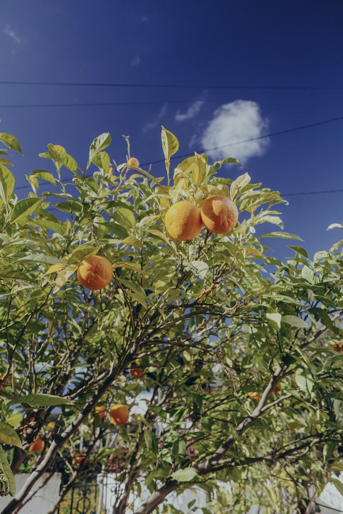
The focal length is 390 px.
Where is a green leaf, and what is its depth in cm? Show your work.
Pixel: (40, 400)
Opposite edges: (9, 401), (73, 402)
Apparent size = √((73 − 9)² + (402 − 401)²) = 64 px
True size ≈ 10.8 cm
Depth = focal length × true size ÷ apparent size = 390 × 10.8 ÷ 64 = 65.8 cm
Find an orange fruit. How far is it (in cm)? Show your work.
Pixel: (219, 214)
Opposite edges: (212, 197), (226, 232)
Apparent size = √((226 − 212)² + (232 − 197)²) = 38 px
True size ≈ 7.2 cm
Depth = focal length × true size ÷ apparent size = 390 × 7.2 ÷ 38 = 73.9 cm
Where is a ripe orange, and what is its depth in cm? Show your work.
Pixel: (183, 221)
Opposite edges: (181, 201), (185, 240)
Apparent size = √((185 − 181)² + (240 − 201)²) = 39 px
True size ≈ 7.4 cm
Depth = focal length × true size ÷ apparent size = 390 × 7.4 ÷ 39 = 74.0 cm
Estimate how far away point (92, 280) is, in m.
0.763
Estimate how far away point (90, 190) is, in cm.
101.5
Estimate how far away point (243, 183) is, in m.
0.813
